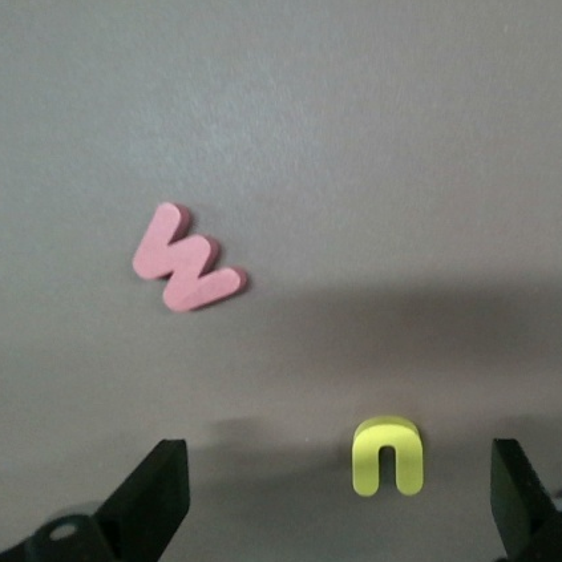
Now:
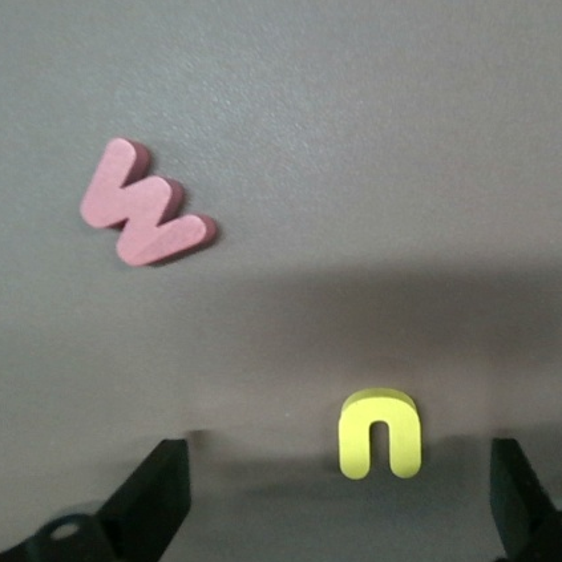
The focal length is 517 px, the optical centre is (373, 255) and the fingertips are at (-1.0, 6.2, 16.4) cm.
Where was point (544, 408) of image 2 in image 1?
[530, 432]
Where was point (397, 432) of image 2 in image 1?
[403, 455]
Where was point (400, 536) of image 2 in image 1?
[404, 546]
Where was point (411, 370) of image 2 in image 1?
[414, 400]
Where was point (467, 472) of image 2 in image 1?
[463, 488]
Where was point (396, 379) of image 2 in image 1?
[401, 408]
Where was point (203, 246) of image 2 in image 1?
[237, 294]
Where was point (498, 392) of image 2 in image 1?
[491, 416]
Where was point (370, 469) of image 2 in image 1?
[379, 487]
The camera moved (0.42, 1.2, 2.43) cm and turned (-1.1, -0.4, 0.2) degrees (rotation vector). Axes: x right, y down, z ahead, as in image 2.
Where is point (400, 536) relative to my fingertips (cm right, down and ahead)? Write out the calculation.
Same point in image 1: (404, 546)
Lens distortion: small
Without the rotation = (404, 546) rotated by (1.1, 0.4, -0.2) degrees = (408, 533)
Disparity in x = 408 - 400 = 8 px, too small to triangulate
Estimated depth ≈ 15.6 cm
Right of the camera = (x - centre x) · depth / focal length = (400 - 373) · 15.6 / 517 = 0.8 cm
Down from the camera = (y - centre y) · depth / focal length = (536 - 255) · 15.6 / 517 = 8.5 cm
Offset = (right, down, depth) - fingertips = (0.8, 8.5, 15.6) - (-1.0, 6.2, 16.4) = (1.8, 2.3, -0.8) cm
Between the fingers? no
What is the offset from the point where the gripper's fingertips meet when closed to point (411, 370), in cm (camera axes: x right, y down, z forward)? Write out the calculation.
Same point in image 1: (414, 400)
Lens distortion: small
Without the rotation = (414, 400) rotated by (1.1, 0.4, -0.2) degrees = (418, 389)
Disparity in y = 389 - 370 = 19 px
Pixels from centre = 389 - 255 = 134 px
Depth = (focal length · move down - pixels from centre · move ahead) / disparity = (517 · 1.2 - 134 · 2.43) / 19 = (620.4 - 325.62) / 19 = 294.78 / 19 = 15.5 cm
Right of the camera = (x - centre x) · depth / focal length = (411 - 373) · 15.5 / 517 = 1.1 cm
Down from the camera = (y - centre y) · depth / focal length = (370 - 255) · 15.5 / 517 = 3.4 cm
Offset = (right, down, depth) - fingertips = (1.1, 3.4, 15.5) - (-1.0, 6.2, 16.4) = (2.1, -2.8, -0.9) cm
Between the fingers? no
